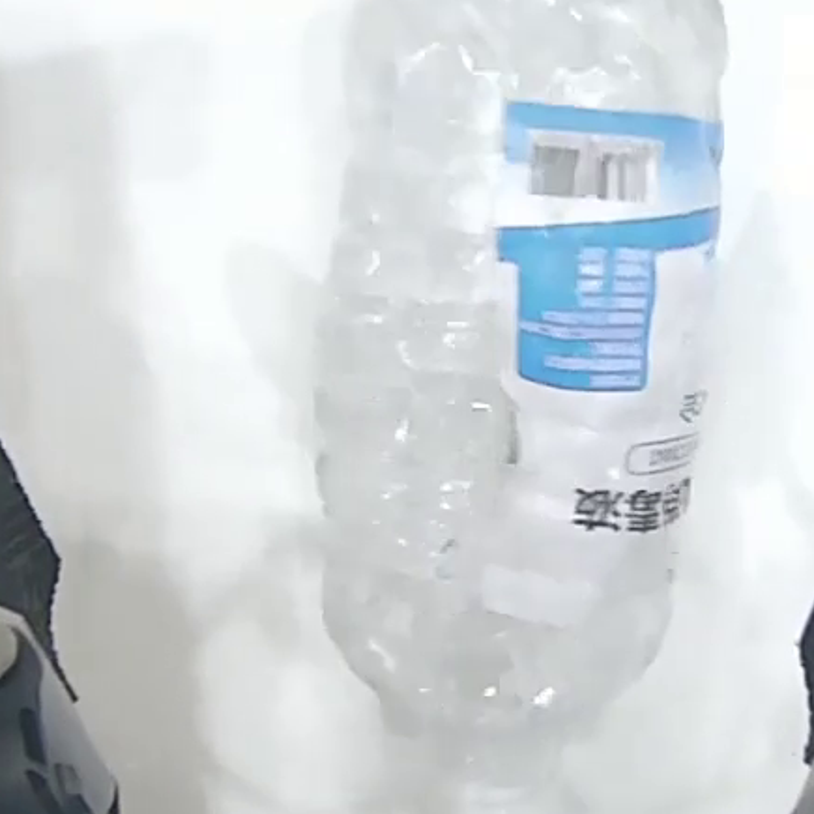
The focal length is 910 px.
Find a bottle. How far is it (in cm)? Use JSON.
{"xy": [509, 399], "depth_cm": 15.9}
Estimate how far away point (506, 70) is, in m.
0.145
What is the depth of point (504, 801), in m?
0.186
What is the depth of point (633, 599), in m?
0.168
